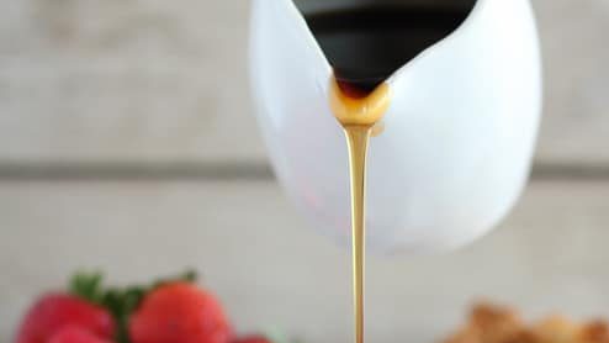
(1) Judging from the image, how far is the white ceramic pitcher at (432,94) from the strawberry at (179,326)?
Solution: 15.8 cm
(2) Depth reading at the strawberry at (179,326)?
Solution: 59.9 cm
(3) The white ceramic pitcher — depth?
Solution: 47.2 cm
